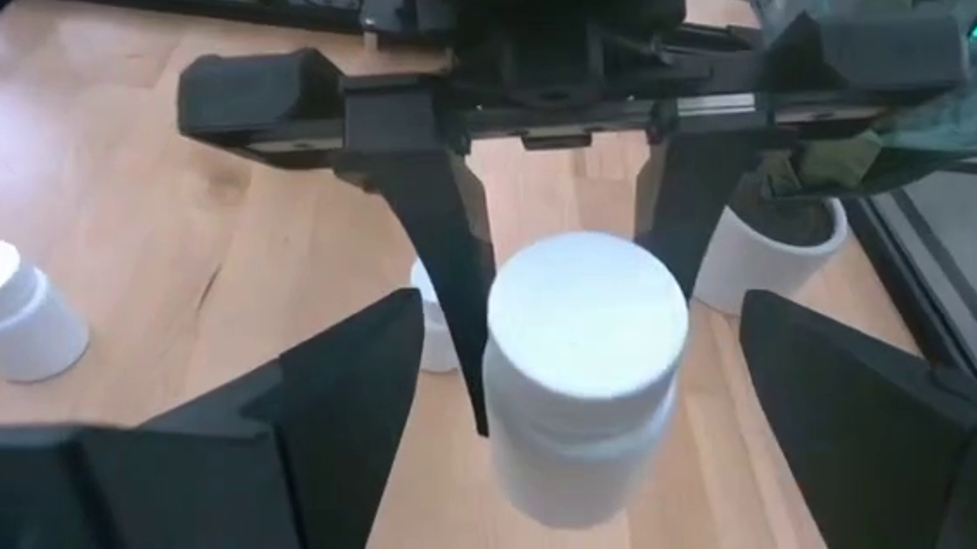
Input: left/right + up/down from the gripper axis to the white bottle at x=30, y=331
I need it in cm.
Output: left by 24.1; down by 7.6
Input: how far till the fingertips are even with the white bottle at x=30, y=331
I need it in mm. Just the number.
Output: 129
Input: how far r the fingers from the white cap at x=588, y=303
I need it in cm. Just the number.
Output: 1.2
